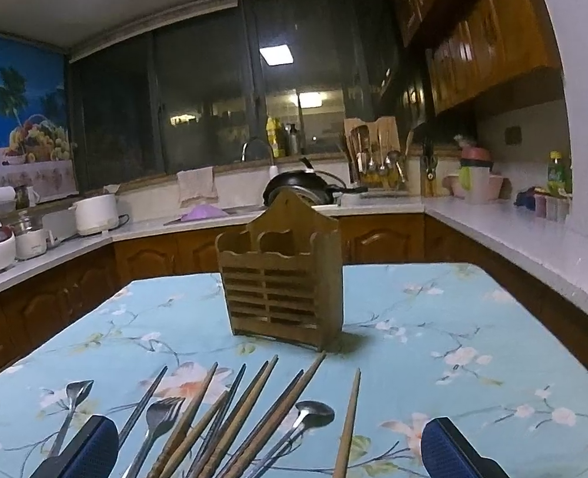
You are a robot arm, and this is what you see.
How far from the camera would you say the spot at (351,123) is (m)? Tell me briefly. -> In camera coordinates, the spot at (351,123) has a depth of 1.84 metres.
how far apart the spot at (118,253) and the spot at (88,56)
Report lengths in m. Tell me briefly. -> The 3D distance between the spot at (118,253) and the spot at (88,56) comes to 1.71 metres.
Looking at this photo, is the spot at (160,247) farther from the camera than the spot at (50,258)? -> yes
